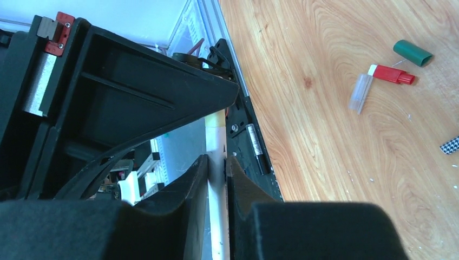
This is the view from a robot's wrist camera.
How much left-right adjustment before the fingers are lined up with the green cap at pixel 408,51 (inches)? Roughly 6.9 in right.
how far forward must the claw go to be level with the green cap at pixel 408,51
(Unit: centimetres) About 11.4 cm.
